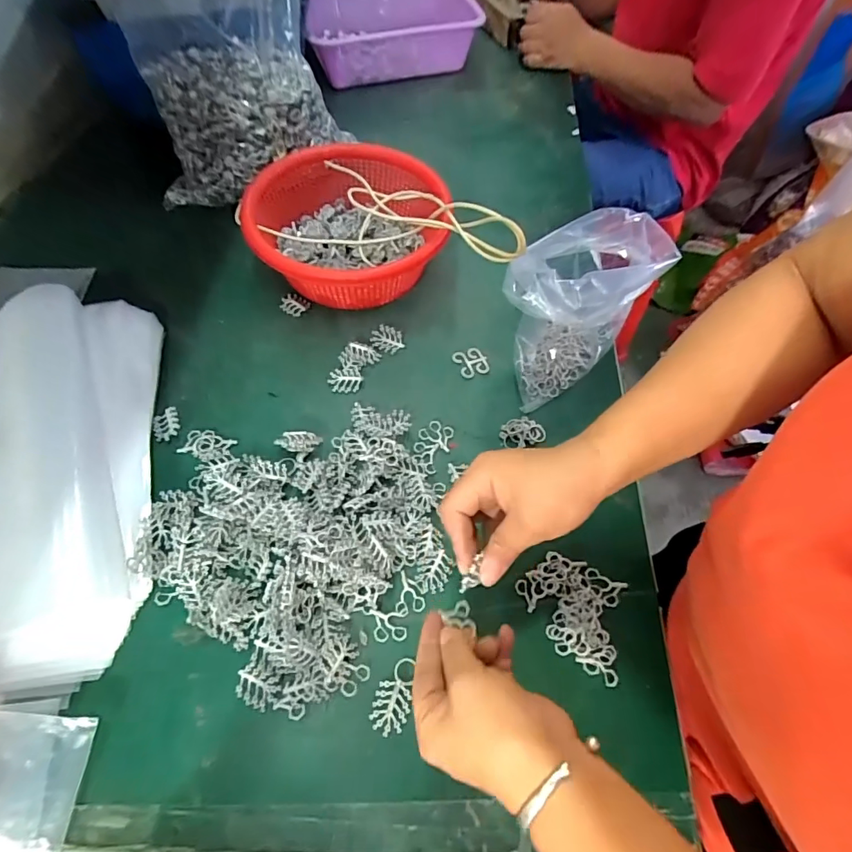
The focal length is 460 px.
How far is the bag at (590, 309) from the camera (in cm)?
47.3
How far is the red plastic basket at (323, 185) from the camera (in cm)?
53.8
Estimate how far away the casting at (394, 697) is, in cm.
35.2
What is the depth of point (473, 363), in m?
0.512
